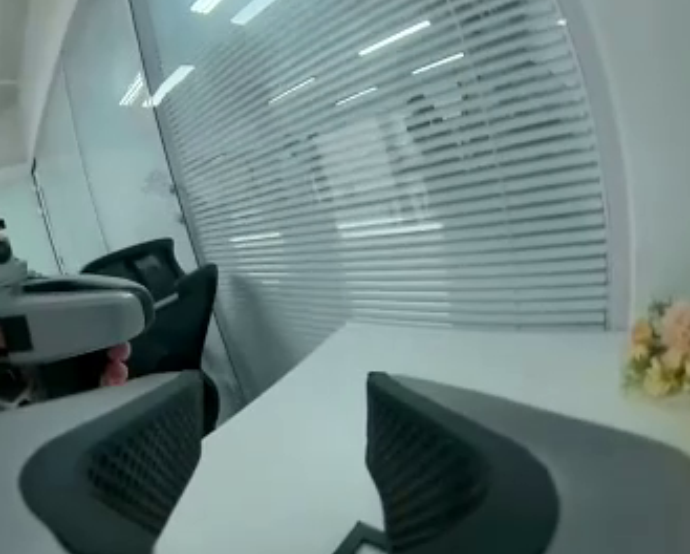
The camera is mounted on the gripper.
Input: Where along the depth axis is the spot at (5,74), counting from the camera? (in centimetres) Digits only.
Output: 193.3
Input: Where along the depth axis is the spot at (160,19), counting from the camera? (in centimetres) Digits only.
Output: 72.7
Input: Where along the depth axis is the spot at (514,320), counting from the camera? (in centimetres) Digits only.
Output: 57.1
